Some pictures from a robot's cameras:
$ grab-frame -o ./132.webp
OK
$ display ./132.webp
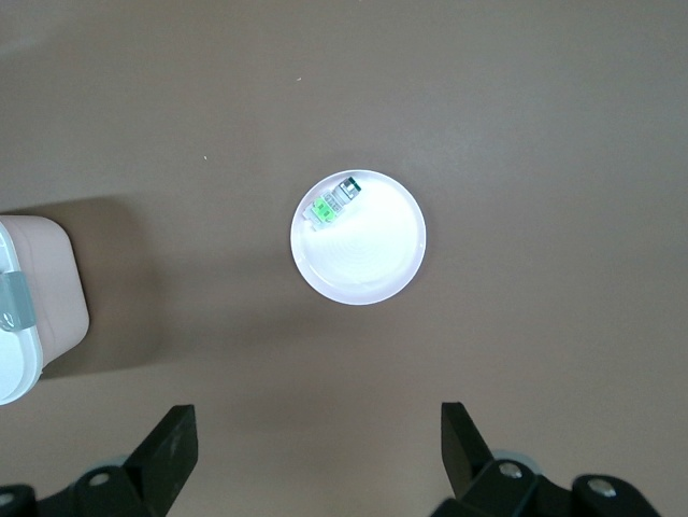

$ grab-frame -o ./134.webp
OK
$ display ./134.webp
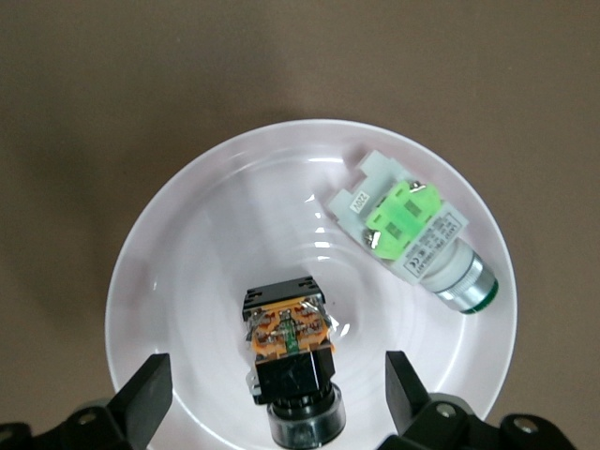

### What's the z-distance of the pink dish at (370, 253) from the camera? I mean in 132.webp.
23 inches, roughly.

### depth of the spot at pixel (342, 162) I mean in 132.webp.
Looks like 22 inches.

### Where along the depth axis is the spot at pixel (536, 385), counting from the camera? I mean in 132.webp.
Estimated at 24 inches.

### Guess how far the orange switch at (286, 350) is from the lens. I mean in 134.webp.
The orange switch at (286, 350) sits about 6 inches away.

